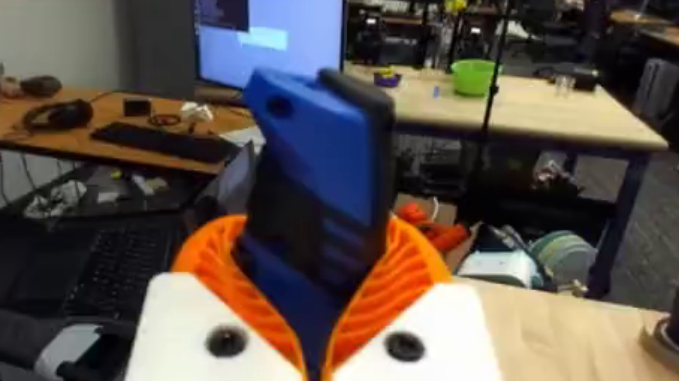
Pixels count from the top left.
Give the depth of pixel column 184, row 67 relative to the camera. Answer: ~10.0ft
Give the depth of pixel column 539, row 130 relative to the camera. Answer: ~6.9ft
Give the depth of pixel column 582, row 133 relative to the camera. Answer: ~6.9ft
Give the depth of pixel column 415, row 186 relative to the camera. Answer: ~8.7ft
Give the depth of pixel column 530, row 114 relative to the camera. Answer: ~7.4ft
